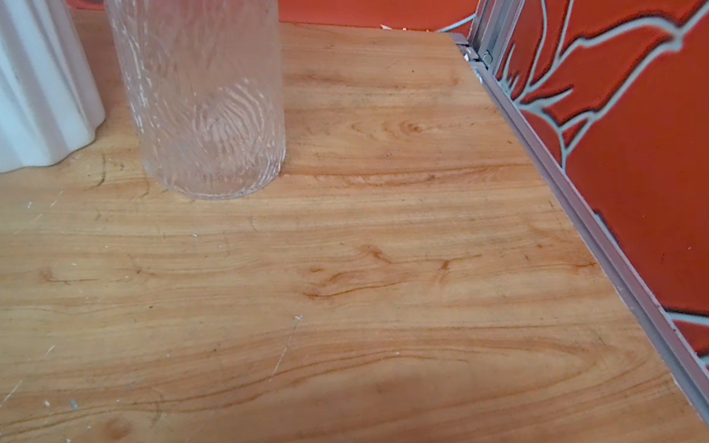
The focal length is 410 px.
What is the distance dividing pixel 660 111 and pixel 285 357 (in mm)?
301

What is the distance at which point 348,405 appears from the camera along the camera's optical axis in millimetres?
174

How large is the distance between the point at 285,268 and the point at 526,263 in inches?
5.61

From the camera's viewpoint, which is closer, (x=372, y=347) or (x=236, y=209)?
(x=372, y=347)

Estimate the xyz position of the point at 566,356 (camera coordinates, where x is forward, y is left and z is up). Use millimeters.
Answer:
(204, -109, -65)

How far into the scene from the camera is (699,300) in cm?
26.4

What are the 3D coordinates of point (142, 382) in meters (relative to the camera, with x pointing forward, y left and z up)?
(0.170, 0.087, -0.063)

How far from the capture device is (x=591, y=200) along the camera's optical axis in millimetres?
355

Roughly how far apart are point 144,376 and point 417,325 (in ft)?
0.41

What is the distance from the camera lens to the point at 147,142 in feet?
0.75

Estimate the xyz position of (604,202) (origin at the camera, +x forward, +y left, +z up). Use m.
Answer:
(0.342, -0.211, 0.014)

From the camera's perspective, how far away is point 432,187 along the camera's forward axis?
0.28m

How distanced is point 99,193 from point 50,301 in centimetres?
6.9

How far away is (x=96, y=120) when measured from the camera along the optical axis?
0.27 meters

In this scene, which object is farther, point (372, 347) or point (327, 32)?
point (327, 32)

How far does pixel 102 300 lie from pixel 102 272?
0.052 ft

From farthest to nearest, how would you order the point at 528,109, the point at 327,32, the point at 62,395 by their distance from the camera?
the point at 528,109
the point at 327,32
the point at 62,395

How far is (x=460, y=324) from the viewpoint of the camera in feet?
0.69

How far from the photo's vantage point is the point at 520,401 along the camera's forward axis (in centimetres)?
18.5

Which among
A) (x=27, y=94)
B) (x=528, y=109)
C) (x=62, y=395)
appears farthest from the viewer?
(x=528, y=109)

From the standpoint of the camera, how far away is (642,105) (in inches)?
12.08

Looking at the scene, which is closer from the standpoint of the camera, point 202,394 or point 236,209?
point 202,394

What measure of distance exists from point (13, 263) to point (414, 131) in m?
0.25
